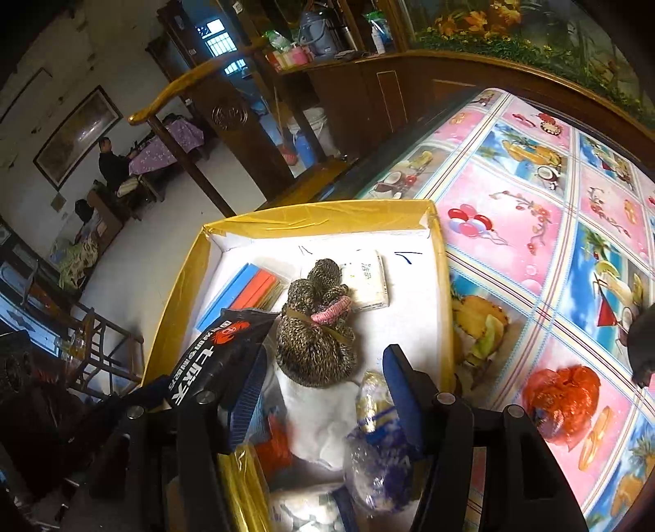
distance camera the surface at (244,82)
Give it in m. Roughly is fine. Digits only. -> 2.78
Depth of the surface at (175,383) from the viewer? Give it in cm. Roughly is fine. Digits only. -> 14
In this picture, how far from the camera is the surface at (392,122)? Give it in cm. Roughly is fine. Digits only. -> 120
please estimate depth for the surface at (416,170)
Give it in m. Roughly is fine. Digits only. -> 0.25
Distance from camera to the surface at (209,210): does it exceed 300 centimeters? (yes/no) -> no
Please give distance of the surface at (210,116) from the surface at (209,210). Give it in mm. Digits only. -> 1644
